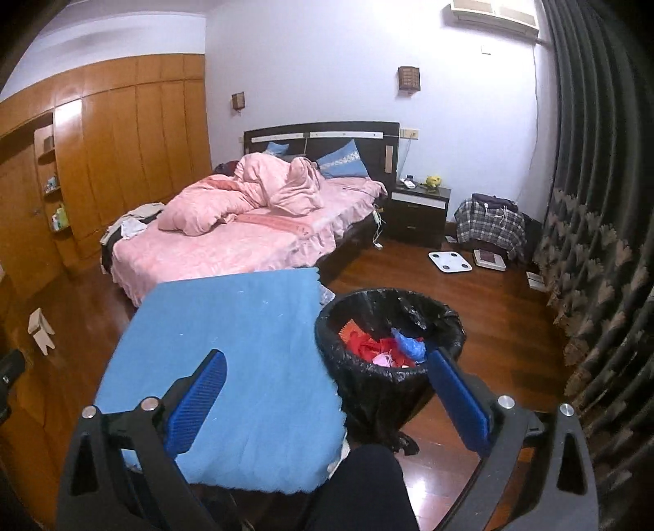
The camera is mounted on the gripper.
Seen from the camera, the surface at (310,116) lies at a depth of 2.28m.
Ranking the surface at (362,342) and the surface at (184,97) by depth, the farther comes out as the surface at (184,97).
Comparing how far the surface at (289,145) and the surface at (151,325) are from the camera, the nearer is the surface at (151,325).
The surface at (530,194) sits 1.59m from the camera.
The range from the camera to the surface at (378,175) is 2.18m.
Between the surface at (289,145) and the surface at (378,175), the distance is 1.03m.
